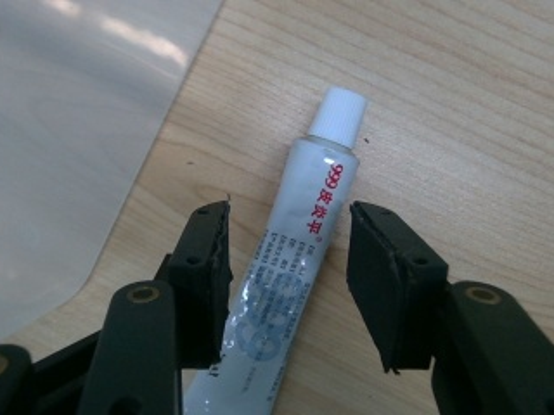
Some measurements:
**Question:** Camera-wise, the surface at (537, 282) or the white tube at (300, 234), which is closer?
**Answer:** the white tube at (300, 234)

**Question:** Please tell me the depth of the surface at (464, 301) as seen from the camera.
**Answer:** roughly 66 millimetres

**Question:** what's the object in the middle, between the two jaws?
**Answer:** It's a white squeeze tube with a white cap and red and dark printing.

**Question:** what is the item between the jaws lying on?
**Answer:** It's lying on a light wood-grain surface.

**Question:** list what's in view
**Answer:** white tube, black gripper jaws, translucent grey sheet, wood-grain surface

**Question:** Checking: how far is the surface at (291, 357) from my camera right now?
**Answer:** roughly 135 millimetres

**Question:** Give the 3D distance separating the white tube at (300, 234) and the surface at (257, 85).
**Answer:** roughly 61 millimetres

